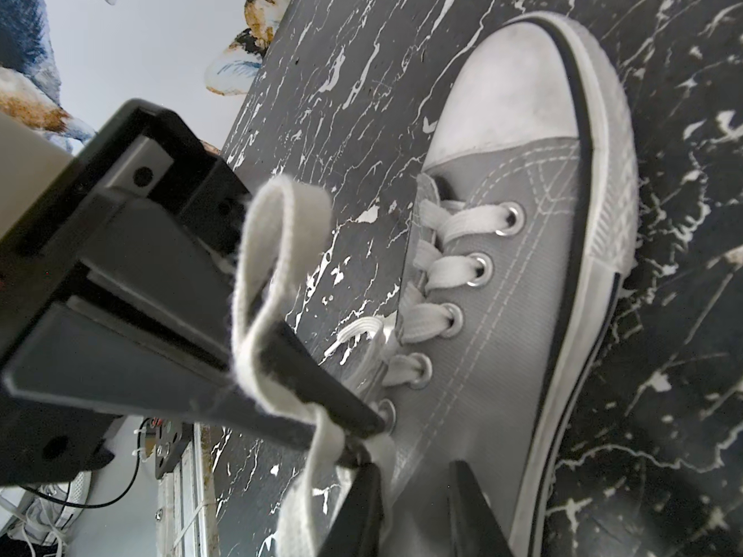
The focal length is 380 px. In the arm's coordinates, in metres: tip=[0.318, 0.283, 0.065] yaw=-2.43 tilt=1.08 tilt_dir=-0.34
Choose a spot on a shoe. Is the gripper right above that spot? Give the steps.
Shoe: pixel (523, 227)
Spot straight below the gripper: (535, 472)
Offset right in the picture ≈ 0.027 m (measured in the arm's xy plane; from this camera angle, the point appears left of the landing spot)
Offset up in the picture ≈ 0.062 m
Picture right, in the arm's axes = (cos(yaw), sin(yaw)) = (cos(-2.43), sin(-2.43)) = (-0.757, -0.653)
Picture up, in the arm's axes = (-sin(yaw), cos(yaw)) = (0.653, -0.757)
Move = offset right × picture right + offset up × picture up = 0.027 × (-0.757, -0.653) + 0.062 × (0.653, -0.757) = (0.020, -0.065) m
Target = tip + move = (0.318, 0.283) + (0.020, -0.065) = (0.338, 0.218) m
Length of the move = √(0.020² + (-0.065)²) = 0.068 m
Lined up (within 0.02 m)? 0.068 ≥ 0.02, so no
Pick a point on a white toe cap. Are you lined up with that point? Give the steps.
White toe cap: pixel (508, 102)
Spot straight below the gripper: (535, 472)
Offset right in the picture ≈ 0.026 m (measured in the arm's xy plane; from this camera angle, the point appears left of the landing spot)
Offset up in the picture ≈ 0.105 m
Picture right, in the arm's axes = (cos(yaw), sin(yaw)) = (cos(-2.43), sin(-2.43)) = (-0.757, -0.653)
Picture up, in the arm's axes = (-sin(yaw), cos(yaw)) = (0.653, -0.757)
Move = offset right × picture right + offset up × picture up = 0.026 × (-0.757, -0.653) + 0.105 × (0.653, -0.757) = (0.049, -0.096) m
Target = tip + move = (0.318, 0.283) + (0.049, -0.096) = (0.367, 0.187) m
Length of the move = √(0.049² + (-0.096)²) = 0.108 m
Lined up (within 0.02 m)? 0.108 ≥ 0.02, so no
